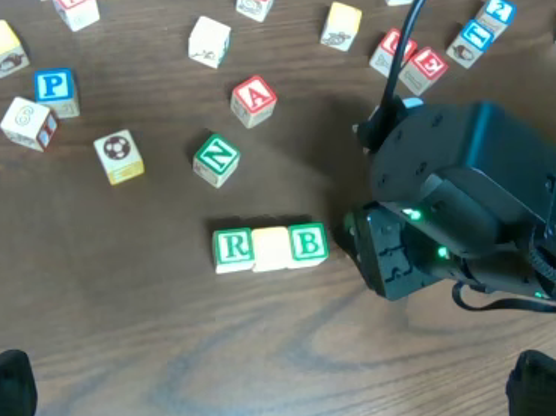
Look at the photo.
The pale yellow-faced cube at <342, 26>, left or right of the fingertips, and how much? (in m) right 0.072 m
How far is the pale yellow-faced cube at <342, 26> in front of your fingers, counting only the direction they point? (in m) ~0.434 m
Up or down in my own frame, to aim at the pale yellow-faced cube at <342, 26>? up
